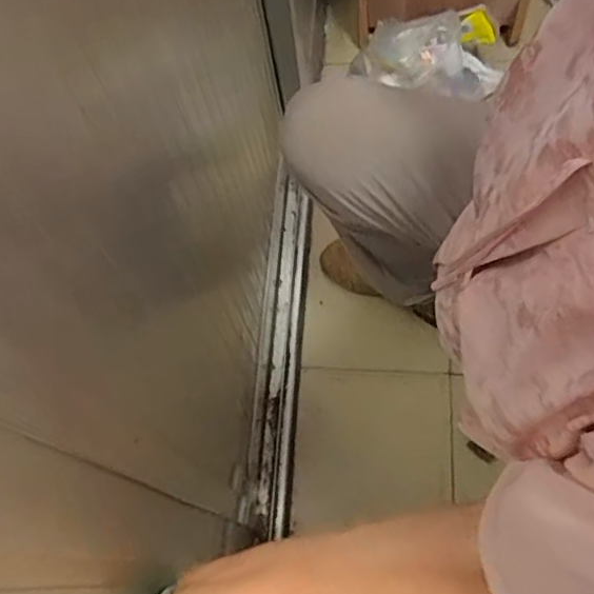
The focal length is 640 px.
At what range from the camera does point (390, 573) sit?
0.395m

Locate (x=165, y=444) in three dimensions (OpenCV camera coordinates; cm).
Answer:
(-17.3, 19.6, 85.3)

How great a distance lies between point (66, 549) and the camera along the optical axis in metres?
0.766

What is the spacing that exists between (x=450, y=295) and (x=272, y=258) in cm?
63.8

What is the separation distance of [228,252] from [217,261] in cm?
2.7

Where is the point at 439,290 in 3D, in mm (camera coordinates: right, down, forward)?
(92, -4, 414)

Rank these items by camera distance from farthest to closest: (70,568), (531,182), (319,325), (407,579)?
(319,325) → (70,568) → (407,579) → (531,182)

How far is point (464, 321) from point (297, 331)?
609 millimetres

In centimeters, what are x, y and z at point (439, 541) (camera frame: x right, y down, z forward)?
(8.7, 14.9, 39.1)

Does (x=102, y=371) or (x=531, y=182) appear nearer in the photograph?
(x=531, y=182)

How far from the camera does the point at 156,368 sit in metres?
0.872

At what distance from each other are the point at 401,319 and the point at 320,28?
1.850 ft

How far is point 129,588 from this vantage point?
0.782m

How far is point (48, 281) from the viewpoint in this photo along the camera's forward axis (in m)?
0.823

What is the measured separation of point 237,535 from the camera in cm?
85.0

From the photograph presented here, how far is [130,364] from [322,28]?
2.341 feet

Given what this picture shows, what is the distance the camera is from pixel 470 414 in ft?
1.805

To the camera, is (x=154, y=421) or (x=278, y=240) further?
(x=278, y=240)

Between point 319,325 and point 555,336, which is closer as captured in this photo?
point 555,336

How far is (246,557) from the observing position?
451 mm

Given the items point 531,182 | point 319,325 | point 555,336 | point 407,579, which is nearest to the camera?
point 555,336

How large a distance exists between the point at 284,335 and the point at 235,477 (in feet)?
0.719

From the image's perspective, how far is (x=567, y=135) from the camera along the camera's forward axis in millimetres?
290
